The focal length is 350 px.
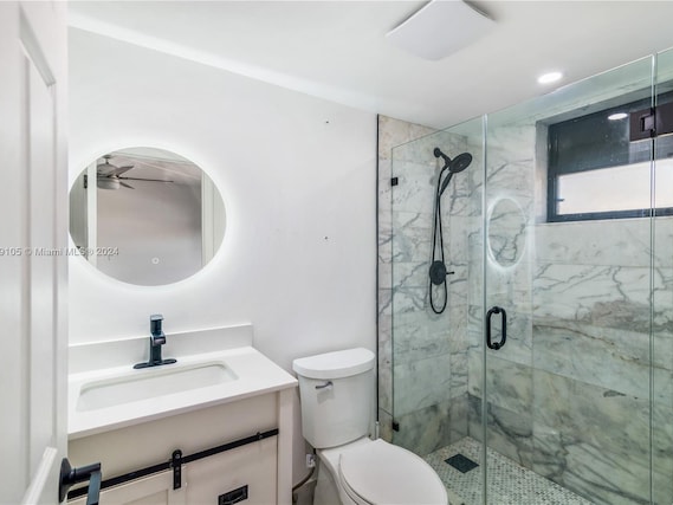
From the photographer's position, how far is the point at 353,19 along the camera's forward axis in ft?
4.41

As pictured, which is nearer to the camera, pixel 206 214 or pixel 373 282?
pixel 206 214

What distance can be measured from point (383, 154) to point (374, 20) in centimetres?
96

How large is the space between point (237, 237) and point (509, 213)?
1642 mm

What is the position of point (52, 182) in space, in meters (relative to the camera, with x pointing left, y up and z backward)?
(0.50, 0.12, -0.64)

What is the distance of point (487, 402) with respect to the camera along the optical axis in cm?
231

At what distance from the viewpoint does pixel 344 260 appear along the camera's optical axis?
6.89 feet

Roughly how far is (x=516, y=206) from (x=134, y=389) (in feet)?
7.29

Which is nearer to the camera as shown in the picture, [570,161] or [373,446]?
[373,446]

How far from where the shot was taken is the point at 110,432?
1057mm

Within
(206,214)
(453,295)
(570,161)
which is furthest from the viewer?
(453,295)

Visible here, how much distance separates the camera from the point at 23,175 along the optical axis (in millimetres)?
474

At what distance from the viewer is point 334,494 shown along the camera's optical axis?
5.41ft

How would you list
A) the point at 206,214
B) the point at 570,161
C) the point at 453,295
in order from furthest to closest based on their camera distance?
the point at 453,295, the point at 570,161, the point at 206,214

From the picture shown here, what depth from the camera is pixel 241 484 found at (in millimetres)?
1260

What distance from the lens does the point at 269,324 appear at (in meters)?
1.85

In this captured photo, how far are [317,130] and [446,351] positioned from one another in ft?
5.53

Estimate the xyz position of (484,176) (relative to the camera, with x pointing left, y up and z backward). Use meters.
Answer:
(-0.93, 0.47, -2.19)

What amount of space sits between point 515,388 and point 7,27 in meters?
2.63

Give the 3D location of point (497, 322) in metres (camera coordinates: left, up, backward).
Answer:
(-1.04, -0.45, -2.25)

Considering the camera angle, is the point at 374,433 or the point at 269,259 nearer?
the point at 269,259

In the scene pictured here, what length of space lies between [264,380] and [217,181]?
946 millimetres

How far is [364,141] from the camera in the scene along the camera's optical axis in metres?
2.19
